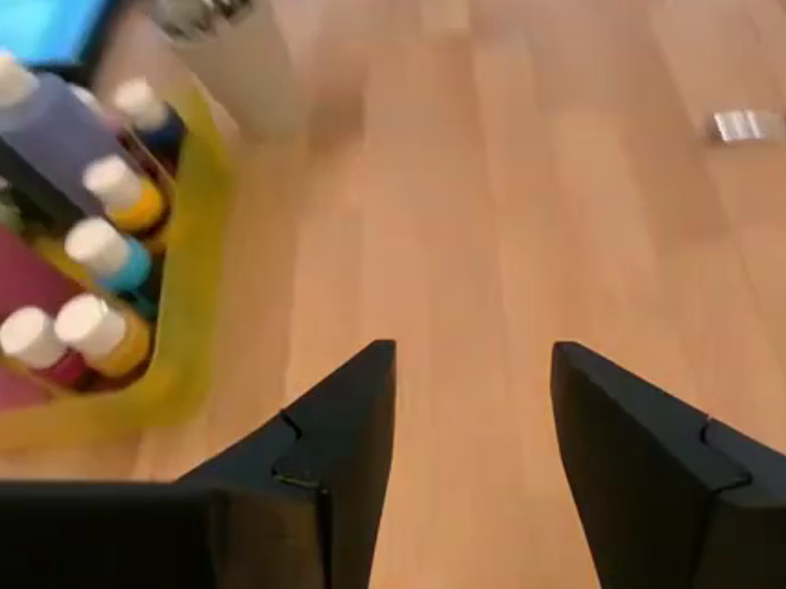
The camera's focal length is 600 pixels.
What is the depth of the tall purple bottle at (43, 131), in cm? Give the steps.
True size ≈ 4.7 cm
Edge pixels: (23, 154), (74, 96)
Size in the image = √((74 − 23)² + (154 − 96)²) = 77 px
Distance = focal length × true size / size in the image = 600 × 4.7 / 77 = 36.6 cm
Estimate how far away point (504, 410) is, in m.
0.333
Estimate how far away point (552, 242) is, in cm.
38.4
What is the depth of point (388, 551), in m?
0.307
